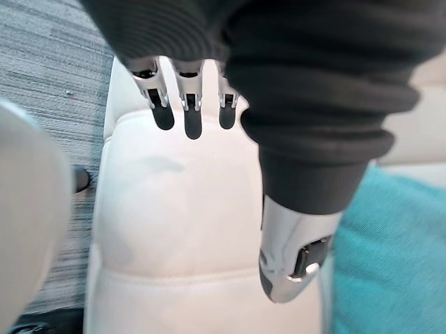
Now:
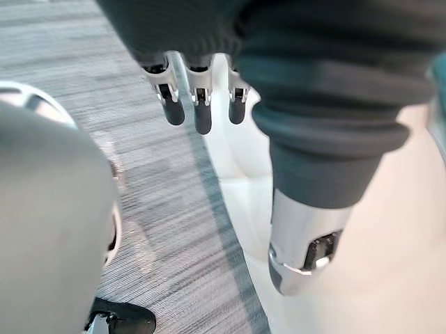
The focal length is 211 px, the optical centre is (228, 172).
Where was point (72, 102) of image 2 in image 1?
out of view
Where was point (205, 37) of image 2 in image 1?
on the gripper
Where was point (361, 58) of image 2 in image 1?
on the gripper
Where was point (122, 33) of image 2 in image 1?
on the gripper
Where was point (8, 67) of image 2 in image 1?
out of view
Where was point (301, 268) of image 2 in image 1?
on the gripper
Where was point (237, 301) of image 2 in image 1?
out of view
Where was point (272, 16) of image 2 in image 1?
on the gripper
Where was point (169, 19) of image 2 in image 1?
on the gripper
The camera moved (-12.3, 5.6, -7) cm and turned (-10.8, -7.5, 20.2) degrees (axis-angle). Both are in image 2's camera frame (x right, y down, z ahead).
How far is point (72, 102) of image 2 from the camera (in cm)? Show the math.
Same point in image 1: out of view, so can't triangulate
Depth by eye ≈ 52.0 cm
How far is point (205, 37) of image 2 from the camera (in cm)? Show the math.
Same point in image 1: it moves with the camera, so can't triangulate
Depth by eye ≈ 6.4 cm
